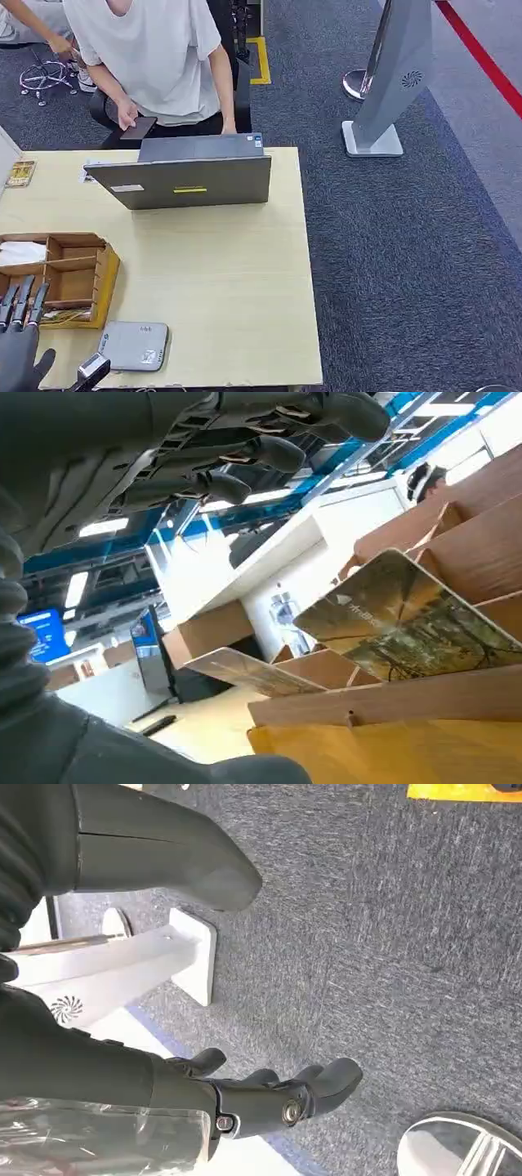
Taking depth into account, pixel 401,752 and pixel 279,696 are 8.2cm apart.
The 3D distance between pixel 335,772 and pixel 392,625 comes to 10.9cm.
Measured from the camera, pixel 490,776 is 11.5cm away.
Looking through the camera, pixel 335,772 is about 18.9cm away.
In this image, the depth of pixel 392,625 is roughly 11.8cm.
